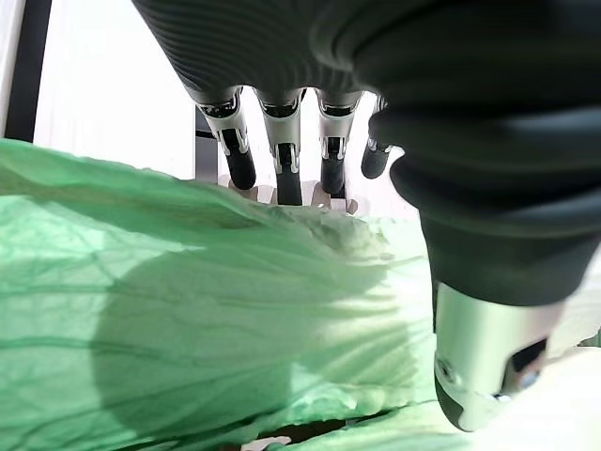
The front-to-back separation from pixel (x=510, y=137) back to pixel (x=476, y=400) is 41mm.
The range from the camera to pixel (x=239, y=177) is 155mm.
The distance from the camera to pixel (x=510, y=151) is 50mm.
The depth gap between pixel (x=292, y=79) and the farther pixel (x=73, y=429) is 23mm.
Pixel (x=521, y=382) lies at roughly 85mm from the camera.
